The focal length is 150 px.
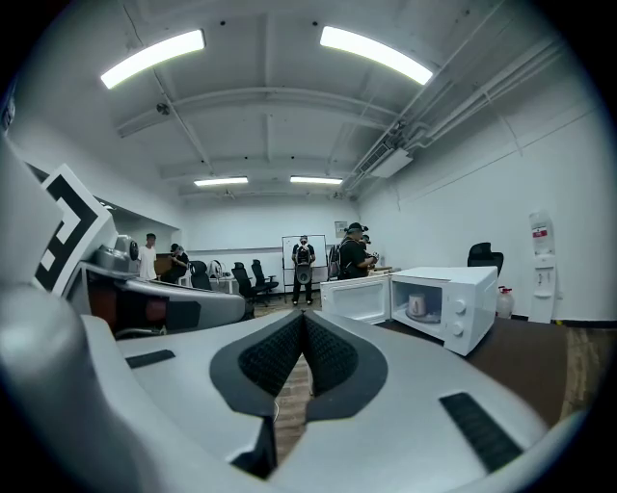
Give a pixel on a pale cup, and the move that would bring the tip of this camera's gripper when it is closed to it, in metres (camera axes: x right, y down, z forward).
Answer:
[416, 307], offset (0.515, 0.245, 0.433)

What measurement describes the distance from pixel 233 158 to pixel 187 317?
148.04 inches

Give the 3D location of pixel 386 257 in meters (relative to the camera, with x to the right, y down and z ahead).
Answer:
(2.141, 0.398, 3.589)

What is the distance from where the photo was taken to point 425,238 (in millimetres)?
2403

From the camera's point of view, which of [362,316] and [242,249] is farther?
[242,249]

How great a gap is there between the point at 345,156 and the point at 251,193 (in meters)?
2.710

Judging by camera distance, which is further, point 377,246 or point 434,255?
point 377,246

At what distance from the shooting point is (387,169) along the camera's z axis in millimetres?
2760

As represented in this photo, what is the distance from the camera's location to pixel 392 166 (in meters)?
2.588

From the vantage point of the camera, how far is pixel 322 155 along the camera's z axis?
3.146 metres

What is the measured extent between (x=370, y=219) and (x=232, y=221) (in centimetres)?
411.4

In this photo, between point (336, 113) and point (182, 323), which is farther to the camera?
point (336, 113)

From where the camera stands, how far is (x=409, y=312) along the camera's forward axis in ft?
1.872

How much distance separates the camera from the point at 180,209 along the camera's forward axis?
3433 mm

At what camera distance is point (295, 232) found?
4.329 m

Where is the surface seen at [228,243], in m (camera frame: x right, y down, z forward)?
(-2.203, 0.013, 3.905)

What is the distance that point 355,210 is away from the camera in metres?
4.840

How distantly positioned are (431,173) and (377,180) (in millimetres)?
1691
